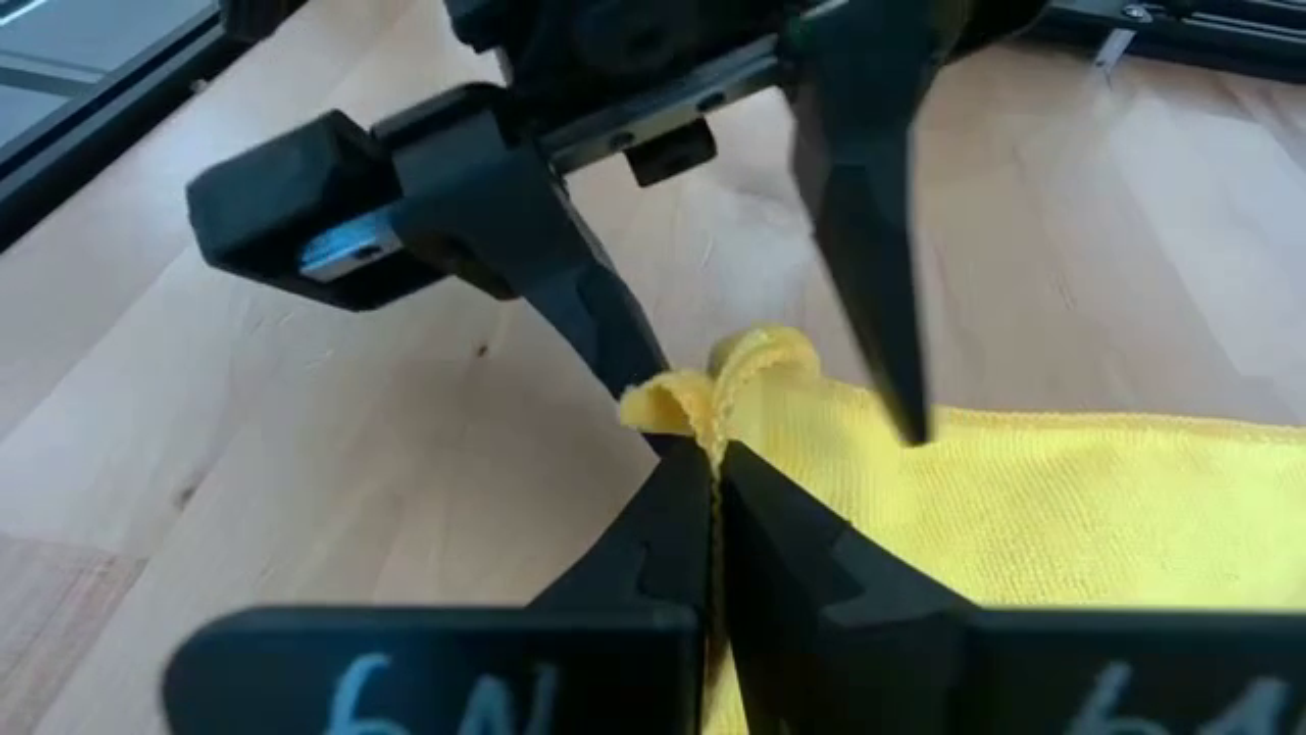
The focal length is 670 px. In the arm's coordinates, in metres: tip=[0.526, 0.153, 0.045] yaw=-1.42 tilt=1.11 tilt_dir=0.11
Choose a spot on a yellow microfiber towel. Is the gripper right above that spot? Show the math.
Yellow microfiber towel: at (1053, 509)
Where the gripper would land: (684, 596)
Error right in the picture ~ 0.092 m
Error up in the picture ~ 0.024 m
Picture right, in the arm's axes = (cos(yaw), sin(yaw)) = (cos(-1.42), sin(-1.42)) = (0.150, -0.989)
Picture up, in the arm's axes = (-sin(yaw), cos(yaw)) = (0.989, 0.150)
Move = error right * picture right + error up * picture up = 0.092 * (0.150, -0.989) + 0.024 * (0.989, 0.150) = (0.038, -0.087) m
New position = tip + move = (0.526, 0.153) + (0.038, -0.087) = (0.564, 0.066) m
Distance to move = sqrt(0.038**2 + (-0.087)**2) = 0.095 m
Lined up (within 0.02 m)? 0.095 >= 0.02, so no
